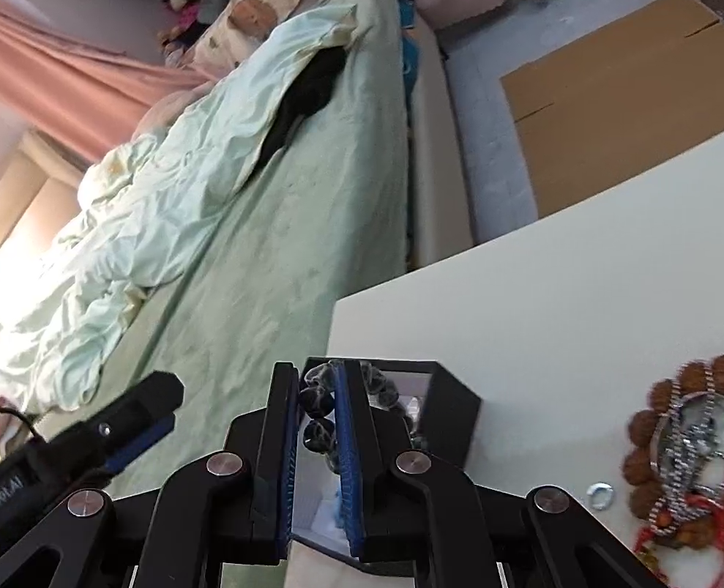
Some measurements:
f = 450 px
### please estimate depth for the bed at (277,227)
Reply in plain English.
The distance from the camera to the bed at (277,227) is 58.9 cm.

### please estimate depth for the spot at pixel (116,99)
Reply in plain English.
The distance from the camera to the spot at pixel (116,99) is 174.7 cm.

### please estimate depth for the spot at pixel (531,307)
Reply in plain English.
The distance from the camera to the spot at pixel (531,307) is 27.7 cm.

